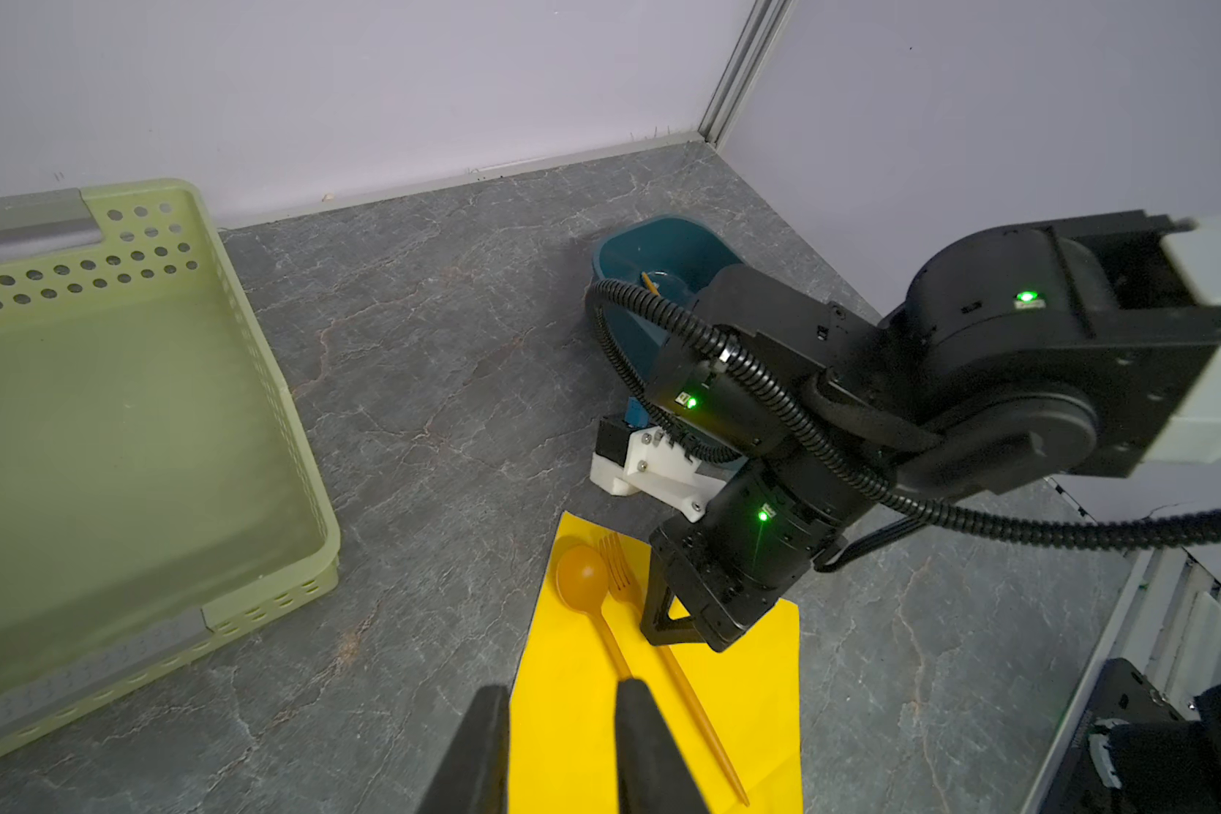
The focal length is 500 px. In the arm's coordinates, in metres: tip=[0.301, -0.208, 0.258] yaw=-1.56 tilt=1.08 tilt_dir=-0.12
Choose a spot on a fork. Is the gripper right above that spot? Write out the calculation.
Fork: at (625, 589)
Going straight down, the gripper lands at: (454, 772)
Gap right in the image ≈ 0.114 m
Gap up in the image ≈ 0.107 m
Image right, in the arm's axes = (cos(yaw), sin(yaw)) = (cos(-1.56), sin(-1.56)) = (0.011, -1.000)
Image up, in the arm's axes = (-sin(yaw), cos(yaw)) = (1.000, 0.011)
Move = gap right × image right + gap up × image up = 0.114 × (0.011, -1.000) + 0.107 × (1.000, 0.011) = (0.108, -0.113) m
Target = tip + move = (0.301, -0.208) + (0.108, -0.113) = (0.409, -0.321) m
Distance to move = √(0.108² + (-0.113)²) = 0.156 m
Lined up (within 0.02 m)? 0.156 ≥ 0.02, so no
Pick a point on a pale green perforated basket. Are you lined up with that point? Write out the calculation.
Pale green perforated basket: at (88, 516)
Going straight down, the gripper lands at: (454, 772)
Gap right in the image ≈ -0.237 m
Gap up in the image ≈ 0.125 m
Image right, in the arm's axes = (cos(yaw), sin(yaw)) = (cos(-1.56), sin(-1.56)) = (0.011, -1.000)
Image up, in the arm's axes = (-sin(yaw), cos(yaw)) = (1.000, 0.011)
Move = gap right × image right + gap up × image up = -0.237 × (0.011, -1.000) + 0.125 × (1.000, 0.011) = (0.122, 0.238) m
Target = tip + move = (0.301, -0.208) + (0.122, 0.238) = (0.423, 0.030) m
Distance to move = √(0.122² + 0.238²) = 0.267 m
Lined up (within 0.02 m)? 0.267 ≥ 0.02, so no
